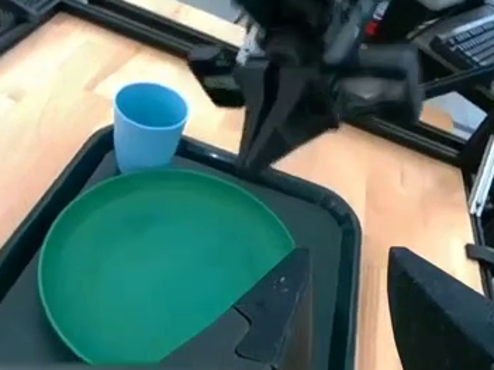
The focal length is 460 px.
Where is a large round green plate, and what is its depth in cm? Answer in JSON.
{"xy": [166, 241], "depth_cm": 50.0}
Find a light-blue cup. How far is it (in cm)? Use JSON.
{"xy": [151, 106], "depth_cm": 51.8}
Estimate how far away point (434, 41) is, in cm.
96.0
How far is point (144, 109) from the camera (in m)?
0.516
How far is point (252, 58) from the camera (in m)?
0.339
